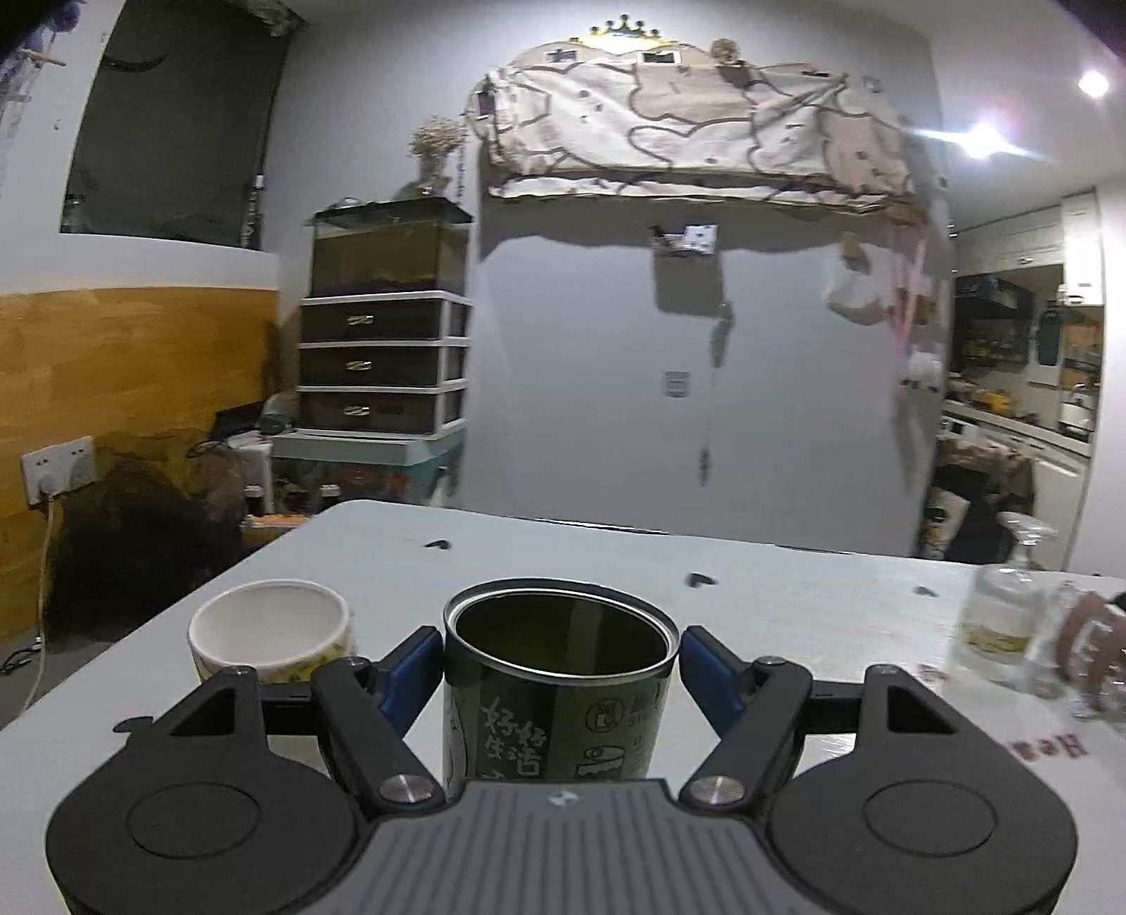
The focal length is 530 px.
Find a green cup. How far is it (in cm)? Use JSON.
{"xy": [584, 694], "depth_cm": 11.6}
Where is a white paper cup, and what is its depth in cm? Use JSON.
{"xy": [279, 627], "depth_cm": 16.9}
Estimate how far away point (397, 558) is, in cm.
46.3
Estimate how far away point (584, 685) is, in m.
0.116
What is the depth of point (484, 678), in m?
0.122
